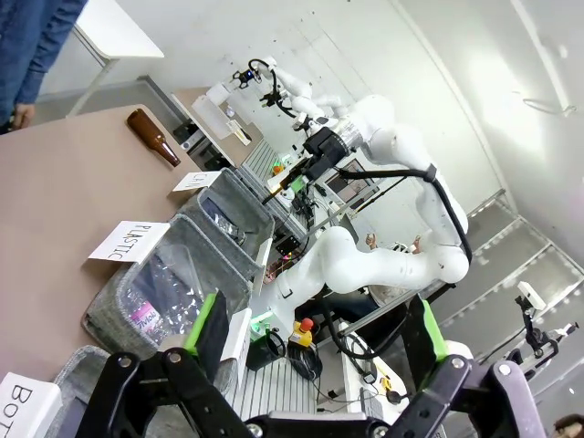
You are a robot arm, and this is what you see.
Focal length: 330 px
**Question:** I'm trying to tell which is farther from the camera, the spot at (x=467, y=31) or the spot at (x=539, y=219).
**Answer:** Farther: the spot at (x=539, y=219)

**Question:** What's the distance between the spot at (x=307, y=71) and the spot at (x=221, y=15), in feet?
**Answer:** Around 3.4 ft, point to point.

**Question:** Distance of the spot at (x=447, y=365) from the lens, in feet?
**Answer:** It's about 0.3 ft away.

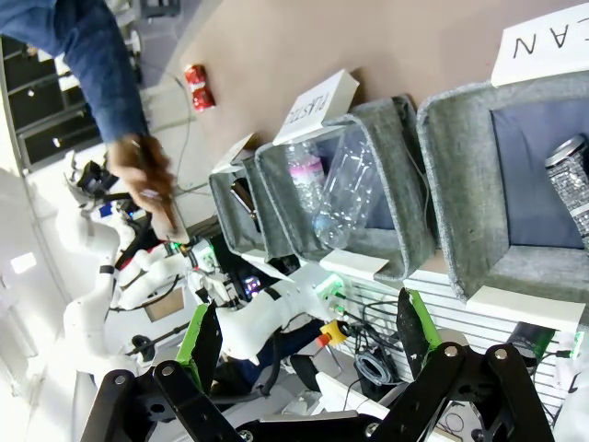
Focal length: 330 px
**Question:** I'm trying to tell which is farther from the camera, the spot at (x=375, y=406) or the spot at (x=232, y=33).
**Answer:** Farther: the spot at (x=375, y=406)

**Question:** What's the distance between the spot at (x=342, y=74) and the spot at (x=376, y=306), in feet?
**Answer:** Around 2.0 ft, point to point.

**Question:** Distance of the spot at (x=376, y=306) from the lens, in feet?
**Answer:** It's about 2.8 ft away.

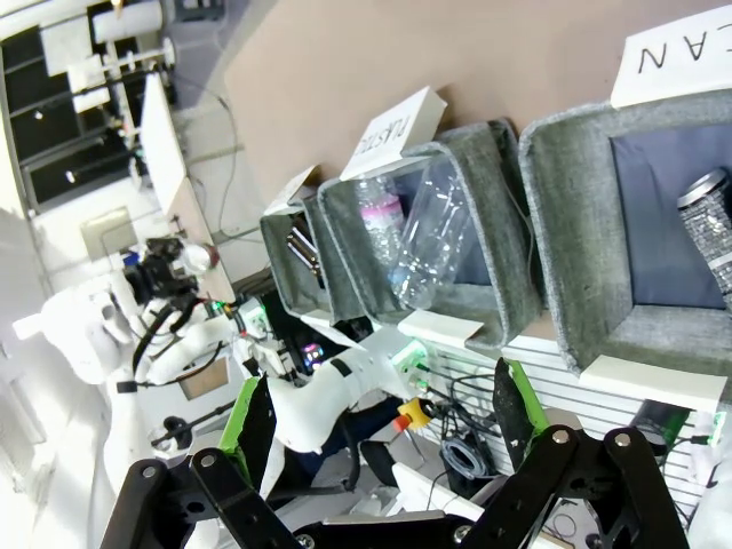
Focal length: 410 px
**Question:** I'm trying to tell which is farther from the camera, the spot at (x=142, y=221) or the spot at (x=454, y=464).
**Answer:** Farther: the spot at (x=142, y=221)

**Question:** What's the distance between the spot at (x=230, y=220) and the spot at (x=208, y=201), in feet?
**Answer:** Around 0.6 ft, point to point.

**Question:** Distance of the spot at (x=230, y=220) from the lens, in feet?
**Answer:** It's about 7.4 ft away.

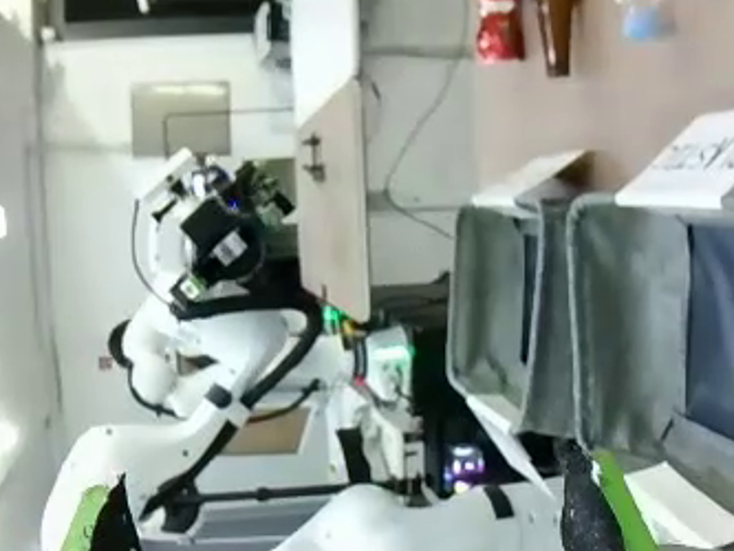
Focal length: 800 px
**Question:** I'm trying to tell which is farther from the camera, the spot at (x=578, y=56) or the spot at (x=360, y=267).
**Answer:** Farther: the spot at (x=360, y=267)

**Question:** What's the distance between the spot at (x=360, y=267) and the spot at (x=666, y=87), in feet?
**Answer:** Around 4.9 ft, point to point.

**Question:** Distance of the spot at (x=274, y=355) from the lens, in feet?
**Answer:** It's about 3.0 ft away.

